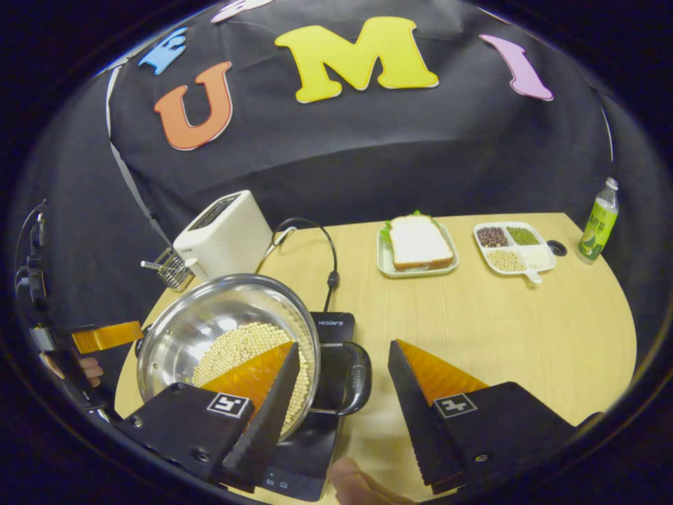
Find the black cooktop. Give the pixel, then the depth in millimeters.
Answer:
[336,325], 284 millimeters

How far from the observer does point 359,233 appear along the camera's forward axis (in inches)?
21.13

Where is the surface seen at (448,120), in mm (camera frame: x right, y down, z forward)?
(278, -383, 426)

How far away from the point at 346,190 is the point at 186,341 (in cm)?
54.4

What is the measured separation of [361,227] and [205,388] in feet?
1.703

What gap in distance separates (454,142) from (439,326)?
0.507 meters

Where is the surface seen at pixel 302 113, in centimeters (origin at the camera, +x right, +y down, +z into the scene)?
(-8.6, -38.5, 45.2)

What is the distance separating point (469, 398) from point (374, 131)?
58.5cm

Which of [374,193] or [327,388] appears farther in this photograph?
[374,193]

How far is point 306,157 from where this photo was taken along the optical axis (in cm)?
53.7

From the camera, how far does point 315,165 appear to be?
0.552 meters

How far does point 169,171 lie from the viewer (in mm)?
574

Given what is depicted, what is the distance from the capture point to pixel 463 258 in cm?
38.7

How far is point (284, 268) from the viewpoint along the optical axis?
19.48 inches

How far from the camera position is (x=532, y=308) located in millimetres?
251

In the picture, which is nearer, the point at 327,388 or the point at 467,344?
the point at 327,388

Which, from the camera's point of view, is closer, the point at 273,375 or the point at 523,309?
the point at 273,375

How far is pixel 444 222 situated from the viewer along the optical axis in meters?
0.493
